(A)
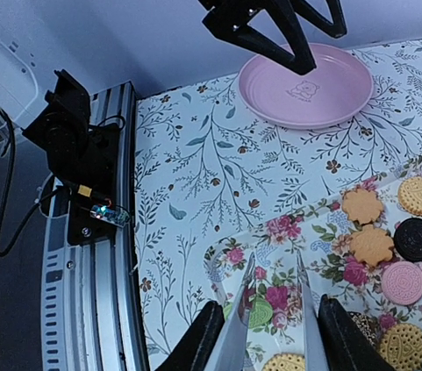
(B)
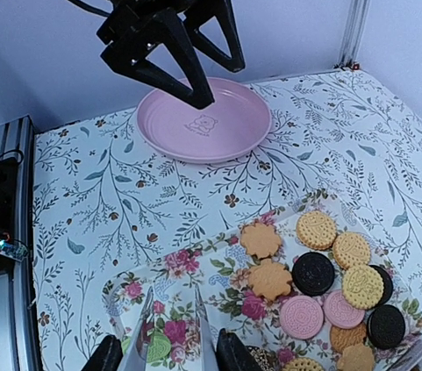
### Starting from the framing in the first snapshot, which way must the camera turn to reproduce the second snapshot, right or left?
right

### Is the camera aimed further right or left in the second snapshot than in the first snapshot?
right

